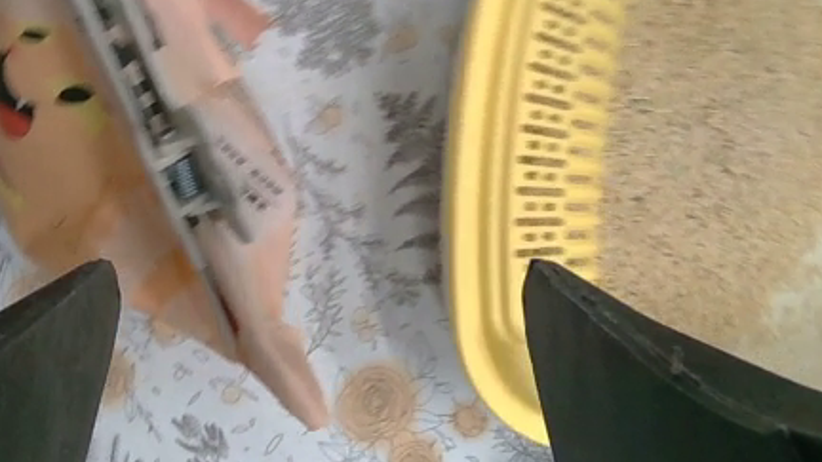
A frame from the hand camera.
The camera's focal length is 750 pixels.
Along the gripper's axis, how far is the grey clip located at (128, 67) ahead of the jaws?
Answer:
About 0.076 m
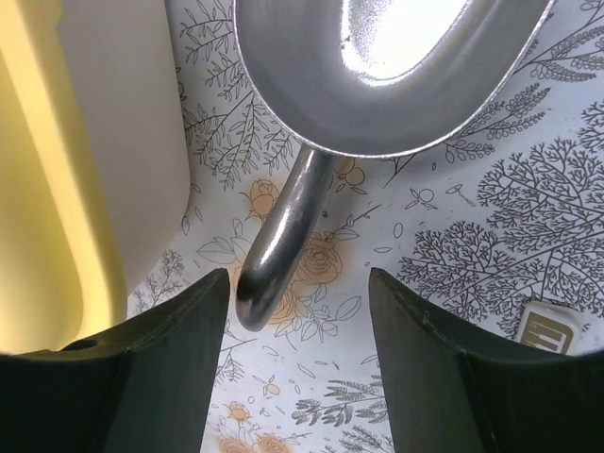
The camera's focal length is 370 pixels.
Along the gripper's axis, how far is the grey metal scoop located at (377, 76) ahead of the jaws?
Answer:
About 0.048 m
